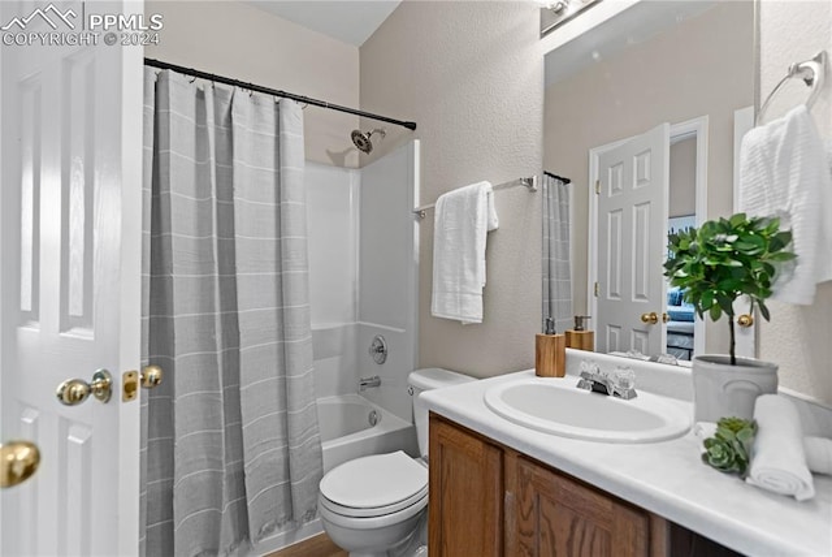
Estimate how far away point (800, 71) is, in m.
0.830
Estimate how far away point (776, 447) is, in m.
0.611
